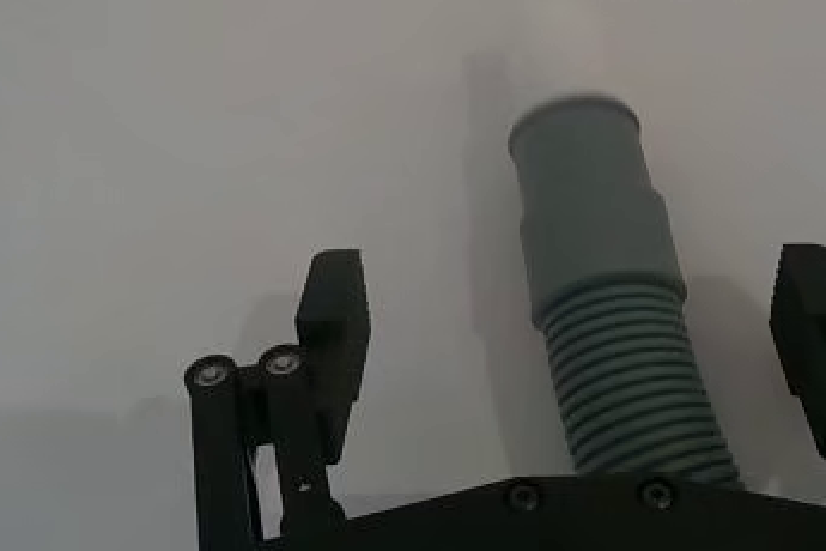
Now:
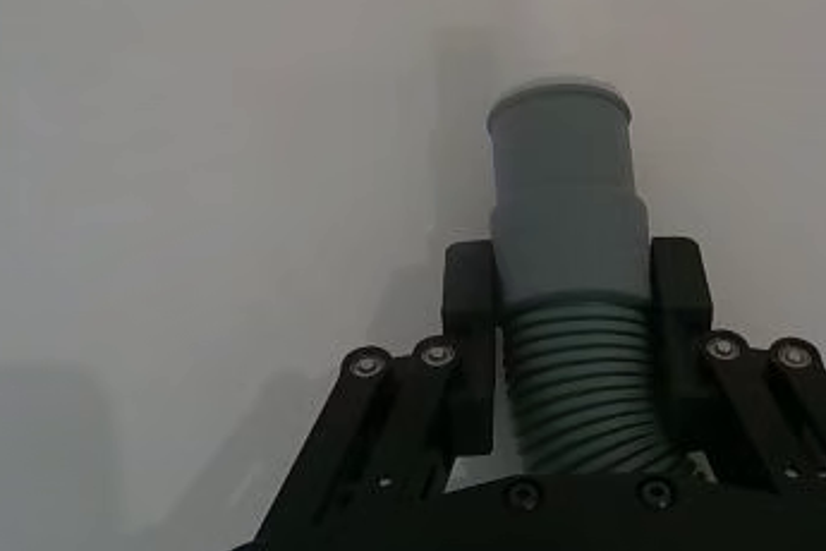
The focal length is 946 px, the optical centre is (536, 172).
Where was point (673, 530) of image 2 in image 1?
on the gripper
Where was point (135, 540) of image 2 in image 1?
out of view
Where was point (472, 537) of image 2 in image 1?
on the gripper
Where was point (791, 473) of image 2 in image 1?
on the gripper
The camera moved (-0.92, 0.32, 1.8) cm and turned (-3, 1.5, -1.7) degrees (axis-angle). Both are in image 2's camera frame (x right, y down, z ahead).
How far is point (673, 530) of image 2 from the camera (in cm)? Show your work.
Same point in image 1: it moves with the camera, so can't triangulate
Depth ≈ 10.4 cm
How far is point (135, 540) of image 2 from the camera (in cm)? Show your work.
Same point in image 1: out of view, so can't triangulate
Depth ≈ 16.3 cm
